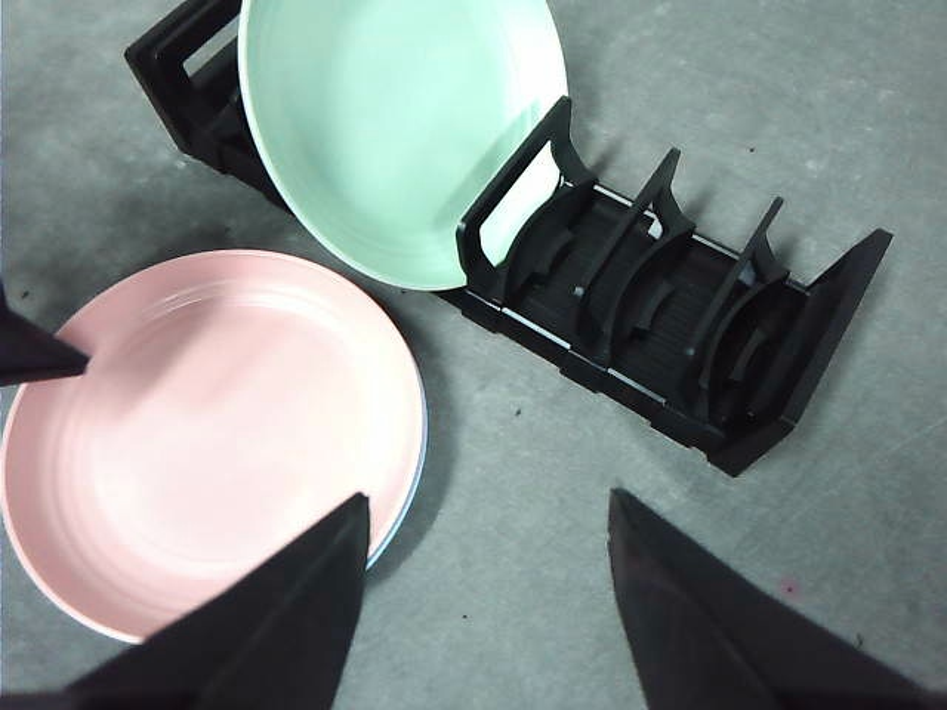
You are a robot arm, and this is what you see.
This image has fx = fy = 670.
1. Once the photo is flipped top to bottom, which side of the frame holds the pink plate near [247, 395], right or left?
left
2. To get the pink plate near [247, 395] out of the picture by the shortest sideways route, do I slide it left or right?
left
